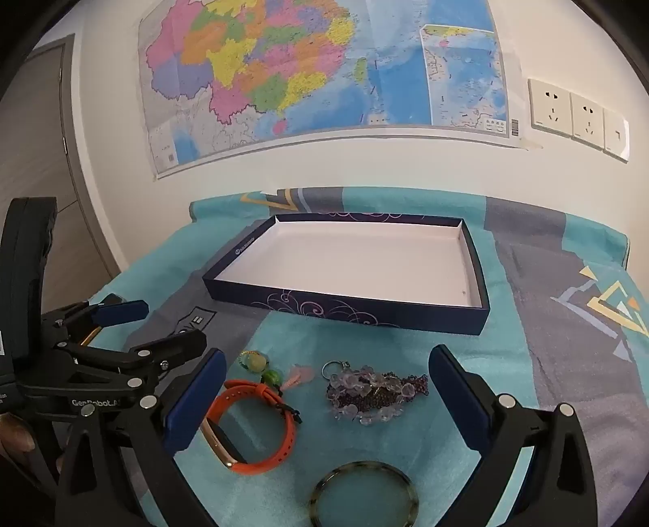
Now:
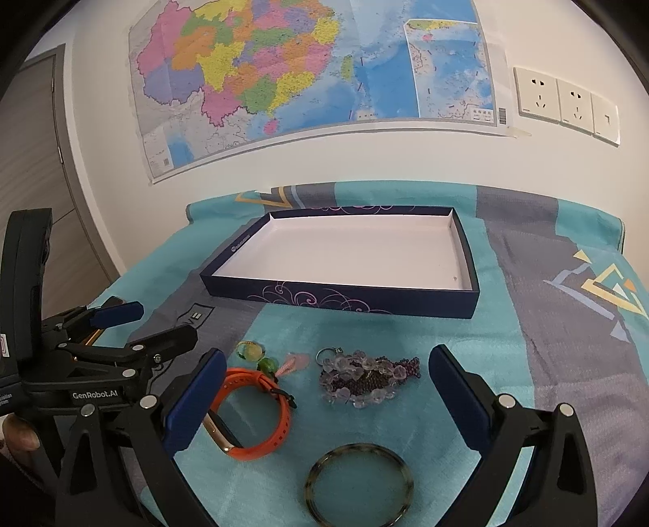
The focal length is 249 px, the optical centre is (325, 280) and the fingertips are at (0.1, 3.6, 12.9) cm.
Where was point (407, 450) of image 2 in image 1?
[412, 468]
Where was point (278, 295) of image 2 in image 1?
[284, 303]
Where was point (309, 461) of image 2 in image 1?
[314, 477]
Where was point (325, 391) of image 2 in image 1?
[331, 407]
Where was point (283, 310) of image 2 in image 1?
[288, 319]
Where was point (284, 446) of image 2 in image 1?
[289, 462]
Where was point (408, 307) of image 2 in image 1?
[417, 322]
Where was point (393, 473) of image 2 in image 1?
[397, 491]
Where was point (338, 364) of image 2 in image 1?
[346, 380]
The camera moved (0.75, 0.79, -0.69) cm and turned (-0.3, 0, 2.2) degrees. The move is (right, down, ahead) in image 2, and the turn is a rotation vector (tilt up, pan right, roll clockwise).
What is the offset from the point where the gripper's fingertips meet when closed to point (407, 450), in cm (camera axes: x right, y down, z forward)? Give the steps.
In image 1: (412, 468)
Lens distortion: too large to triangulate
Depth by eye ≈ 12.0 cm
Right of the camera ≈ 5.0 cm
Down from the camera ≈ 10.4 cm
From the fingertips = (right, down, depth) - fingertips = (5.0, 10.4, 12.0) - (0.1, 3.6, 12.9) = (4.9, 6.8, -0.9) cm
Between the fingers? no
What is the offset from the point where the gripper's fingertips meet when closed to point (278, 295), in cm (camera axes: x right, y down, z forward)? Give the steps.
In image 1: (284, 303)
Lens distortion: small
Corrected for the turn = (284, 303) rotated by (0.3, 0, -2.2) degrees = (285, 303)
Disparity in y = 303 - 295 = 8 px, too small to triangulate
Depth by eye ≈ 24.5 cm
Right of the camera = (x - centre x) × depth / focal length = (278 - 325) × 24.5 / 249 = -4.6 cm
Down from the camera = (y - centre y) × depth / focal length = (295 - 280) × 24.5 / 249 = 1.5 cm
From the fingertips = (right, down, depth) - fingertips = (-4.6, 1.5, 24.5) - (0.1, 3.6, 12.9) = (-4.7, -2.1, 11.6) cm
Between the fingers? no
